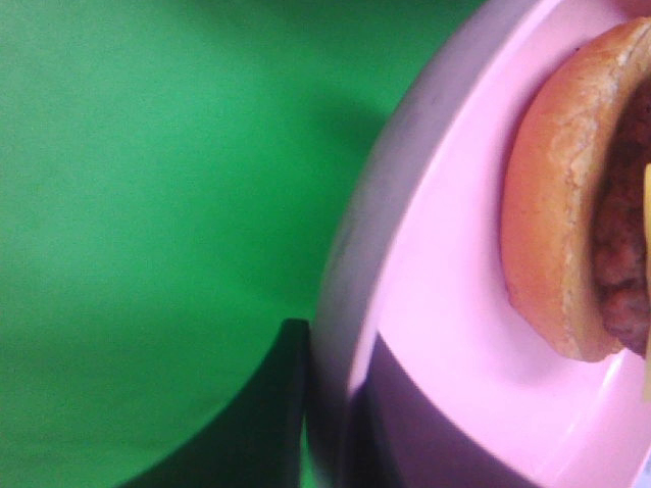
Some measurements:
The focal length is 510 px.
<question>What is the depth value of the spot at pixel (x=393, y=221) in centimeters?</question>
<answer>9.1 centimeters.</answer>
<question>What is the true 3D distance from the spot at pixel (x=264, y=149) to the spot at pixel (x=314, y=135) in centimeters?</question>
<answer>3.0 centimeters.</answer>
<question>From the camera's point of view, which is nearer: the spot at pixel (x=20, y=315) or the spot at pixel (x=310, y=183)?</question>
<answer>The spot at pixel (x=20, y=315).</answer>
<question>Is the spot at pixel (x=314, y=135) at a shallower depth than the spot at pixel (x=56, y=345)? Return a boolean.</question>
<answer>False</answer>
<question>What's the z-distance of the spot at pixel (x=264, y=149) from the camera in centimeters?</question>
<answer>23.8 centimeters.</answer>
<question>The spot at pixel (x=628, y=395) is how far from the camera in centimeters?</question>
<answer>20.4 centimeters.</answer>
